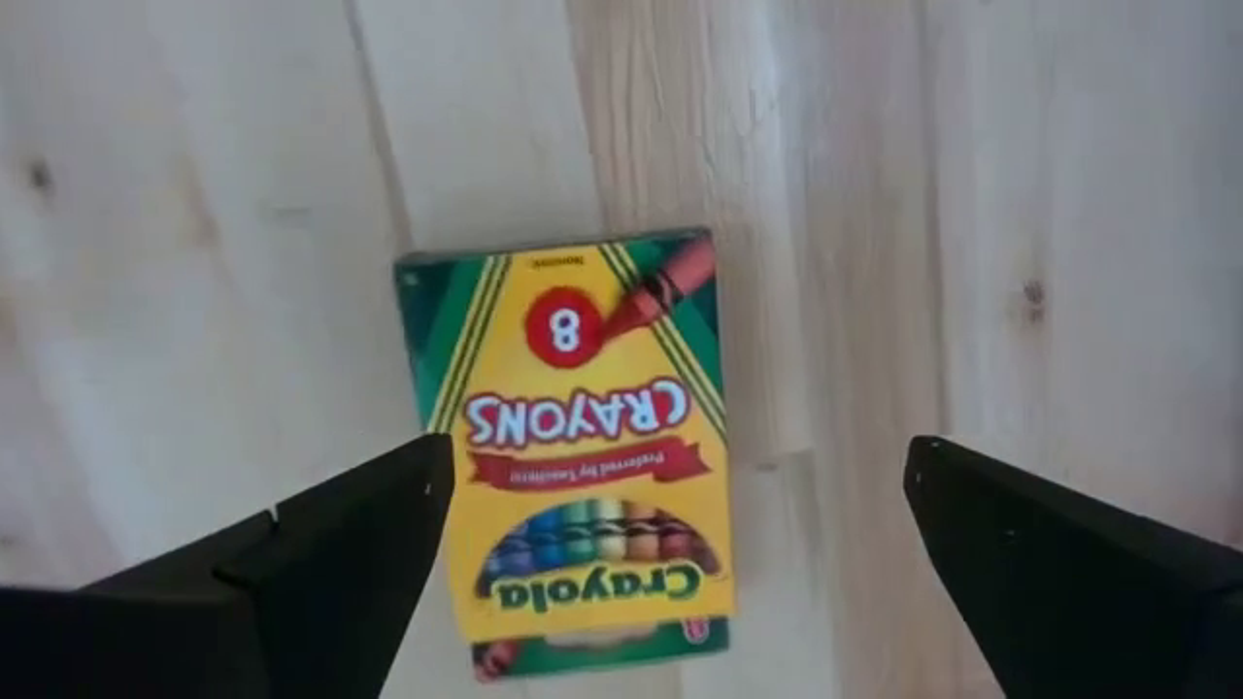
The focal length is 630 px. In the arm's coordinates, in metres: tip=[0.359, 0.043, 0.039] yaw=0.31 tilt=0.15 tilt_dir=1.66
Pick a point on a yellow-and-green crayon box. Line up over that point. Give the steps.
Yellow-and-green crayon box: pixel (581, 457)
Going straight down, the gripper lands at: (664, 400)
Error right in the picture ≈ -0.019 m
Error up in the picture ≈ -0.013 m
Picture right, in the arm's axes = (cos(yaw), sin(yaw)) = (cos(0.31), sin(0.31)) = (0.952, 0.305)
Picture up, in the arm's axes = (-sin(yaw), cos(yaw)) = (-0.305, 0.952)
Move = error right × picture right + error up × picture up = -0.019 × (0.952, 0.305) + (-0.013) × (-0.305, 0.952) = (-0.014, -0.018) m
New position = tip + move = (0.359, 0.043) + (-0.014, -0.018) = (0.345, 0.025) m
Distance to move = √((-0.014)² + (-0.018)²) = 0.023 m
Lined up already (within 0.02 m)? 0.023 ≥ 0.02, so no
